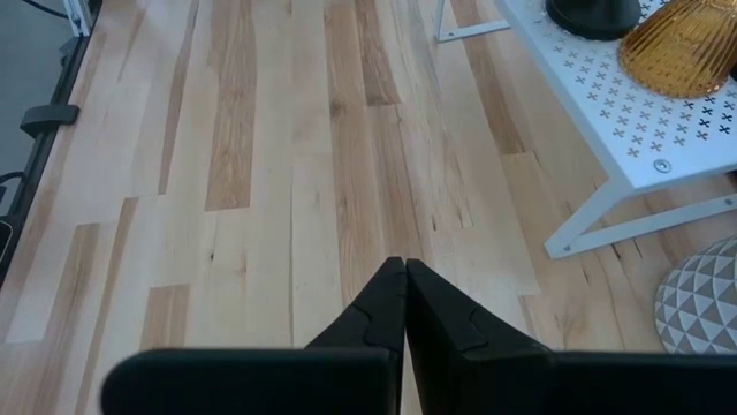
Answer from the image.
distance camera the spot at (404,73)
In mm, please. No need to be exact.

around 456 mm

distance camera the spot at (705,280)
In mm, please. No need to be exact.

around 264 mm

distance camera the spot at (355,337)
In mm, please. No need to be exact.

around 61 mm

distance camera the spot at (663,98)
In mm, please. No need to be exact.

around 248 mm

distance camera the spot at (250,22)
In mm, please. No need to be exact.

around 510 mm

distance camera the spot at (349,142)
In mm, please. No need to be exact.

around 412 mm

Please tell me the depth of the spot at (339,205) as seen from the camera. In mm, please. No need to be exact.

around 377 mm

